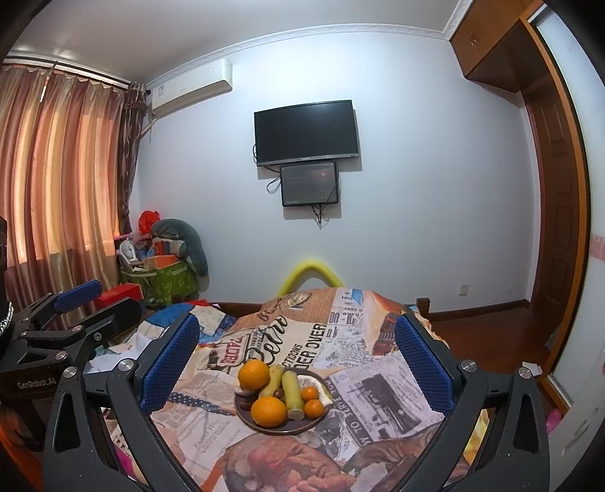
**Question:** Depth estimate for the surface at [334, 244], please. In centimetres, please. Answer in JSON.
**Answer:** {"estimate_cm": 168.0}

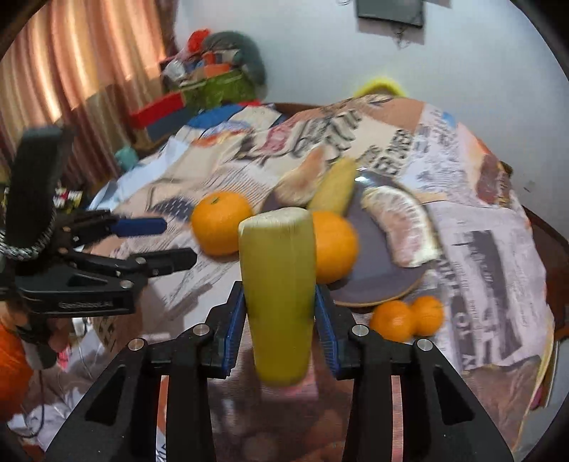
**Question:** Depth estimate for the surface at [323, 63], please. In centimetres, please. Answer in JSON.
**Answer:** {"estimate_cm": 110.7}

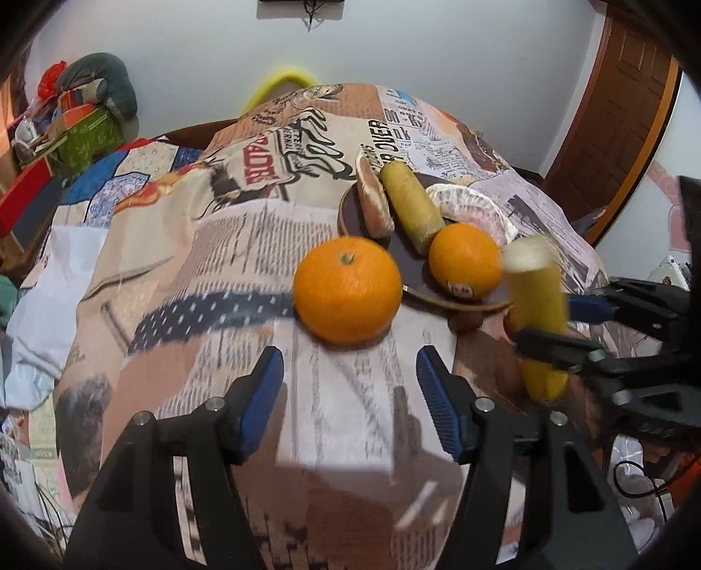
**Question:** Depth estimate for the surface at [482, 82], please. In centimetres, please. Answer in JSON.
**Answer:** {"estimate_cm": 120.3}

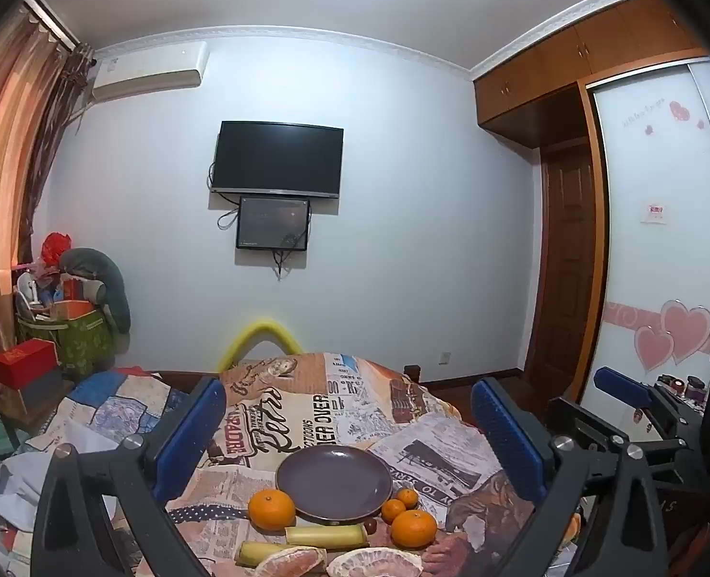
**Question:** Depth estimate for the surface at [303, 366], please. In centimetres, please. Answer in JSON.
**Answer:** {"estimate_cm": 87.7}

